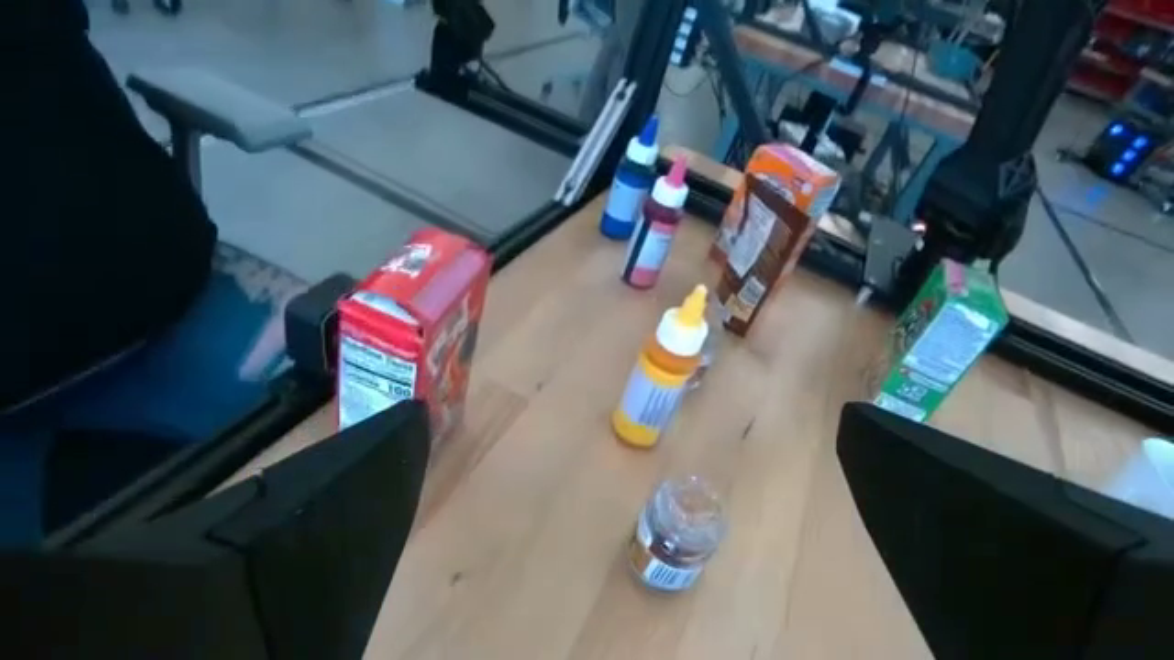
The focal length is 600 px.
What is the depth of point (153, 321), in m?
0.559
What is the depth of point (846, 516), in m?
0.387
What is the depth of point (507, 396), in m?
0.392
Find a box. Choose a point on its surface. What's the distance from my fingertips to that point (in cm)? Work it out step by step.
Where the fingertips would meet: at (641, 427), depth ≈ 10.9 cm
Box: at (951, 321), depth ≈ 40.6 cm
Ahead = object depth - fingertip depth = 40.6 - 10.9 = 29.7 cm
Right of the fingertips ≈ 24.2 cm
Down from the fingertips ≈ -2.1 cm
Total distance = sqrt(ahead^2 + right^2 + down^2) = sqrt(29.7^2 + 24.2^2 + (-2.1)^2) = 38.4 cm
